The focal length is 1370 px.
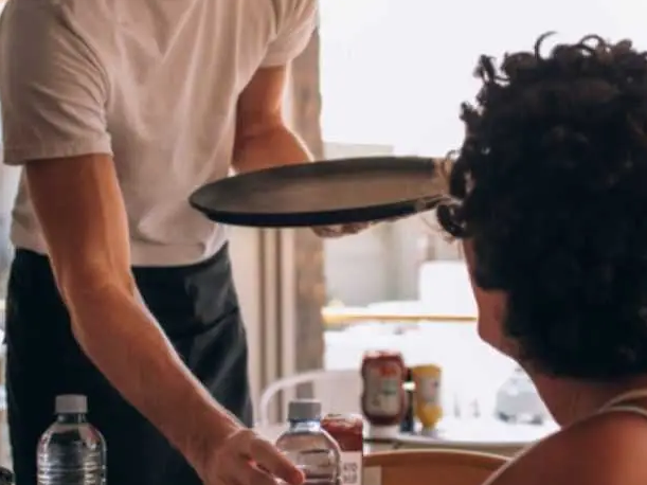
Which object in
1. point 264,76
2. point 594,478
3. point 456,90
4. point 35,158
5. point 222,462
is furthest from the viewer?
point 456,90

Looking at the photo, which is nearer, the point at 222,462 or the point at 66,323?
the point at 222,462

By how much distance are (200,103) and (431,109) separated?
2220mm

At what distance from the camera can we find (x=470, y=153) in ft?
3.38

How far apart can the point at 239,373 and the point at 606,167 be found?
1043 millimetres

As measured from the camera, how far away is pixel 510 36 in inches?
144

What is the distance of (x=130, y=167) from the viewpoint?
175cm

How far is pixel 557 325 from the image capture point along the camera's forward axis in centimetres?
100

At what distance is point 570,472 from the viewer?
882 millimetres

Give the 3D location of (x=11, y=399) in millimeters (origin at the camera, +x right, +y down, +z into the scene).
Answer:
(-410, 206, 1825)

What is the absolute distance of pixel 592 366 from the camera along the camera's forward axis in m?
1.01

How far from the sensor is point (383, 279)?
4623 mm

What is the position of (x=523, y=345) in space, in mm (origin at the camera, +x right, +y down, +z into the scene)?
(149, 77, 1025)

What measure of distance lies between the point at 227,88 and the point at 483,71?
813 millimetres

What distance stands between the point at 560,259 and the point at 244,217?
0.50 meters

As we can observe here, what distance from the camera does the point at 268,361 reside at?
4.06 m

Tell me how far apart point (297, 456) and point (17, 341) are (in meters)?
0.64

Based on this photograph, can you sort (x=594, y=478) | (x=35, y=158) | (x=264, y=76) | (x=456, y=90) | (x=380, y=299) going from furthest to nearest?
(x=380, y=299) > (x=456, y=90) > (x=264, y=76) > (x=35, y=158) > (x=594, y=478)

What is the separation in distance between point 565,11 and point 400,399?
110 centimetres

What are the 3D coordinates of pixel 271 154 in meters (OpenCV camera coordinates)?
(-0.07, -0.12, 1.89)

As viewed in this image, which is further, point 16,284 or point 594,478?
point 16,284

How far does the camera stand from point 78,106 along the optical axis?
1597 mm
